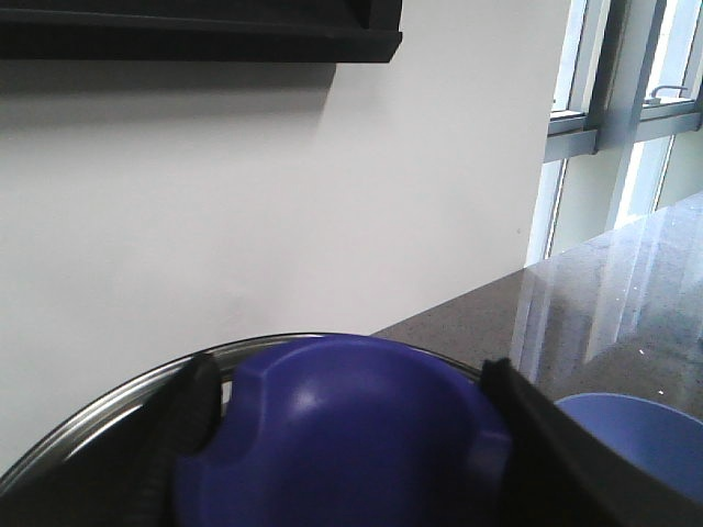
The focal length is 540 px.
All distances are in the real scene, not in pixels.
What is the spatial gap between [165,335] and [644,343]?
0.54 meters

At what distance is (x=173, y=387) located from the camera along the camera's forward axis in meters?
0.09

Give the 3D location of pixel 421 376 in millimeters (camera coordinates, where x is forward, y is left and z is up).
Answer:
(104, -13, -26)

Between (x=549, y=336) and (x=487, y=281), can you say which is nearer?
(x=549, y=336)

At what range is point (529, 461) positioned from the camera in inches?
3.21

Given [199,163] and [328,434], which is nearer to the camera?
[328,434]

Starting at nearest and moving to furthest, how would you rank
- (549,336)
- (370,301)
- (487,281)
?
(370,301)
(549,336)
(487,281)

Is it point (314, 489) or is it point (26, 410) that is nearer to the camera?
point (314, 489)

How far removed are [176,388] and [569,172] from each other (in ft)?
5.57

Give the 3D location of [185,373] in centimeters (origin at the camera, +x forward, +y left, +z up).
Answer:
(9.3, 2.9, -2.3)

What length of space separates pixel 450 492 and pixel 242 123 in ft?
1.22

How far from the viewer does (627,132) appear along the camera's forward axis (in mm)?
1504

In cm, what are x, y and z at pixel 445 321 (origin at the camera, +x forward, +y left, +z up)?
(65.3, -11.2, -9.6)

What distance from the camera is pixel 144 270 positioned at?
0.41 meters

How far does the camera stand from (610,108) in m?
1.51

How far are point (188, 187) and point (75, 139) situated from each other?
8.4 centimetres

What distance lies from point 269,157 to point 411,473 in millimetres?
378

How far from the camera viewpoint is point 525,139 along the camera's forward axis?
0.70 m

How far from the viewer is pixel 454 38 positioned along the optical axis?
0.55 meters

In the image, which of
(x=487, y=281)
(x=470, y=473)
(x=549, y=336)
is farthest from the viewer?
(x=487, y=281)

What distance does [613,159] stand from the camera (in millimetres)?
1546

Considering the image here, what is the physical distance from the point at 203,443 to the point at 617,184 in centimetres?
168.4

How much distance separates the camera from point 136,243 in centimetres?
39.4
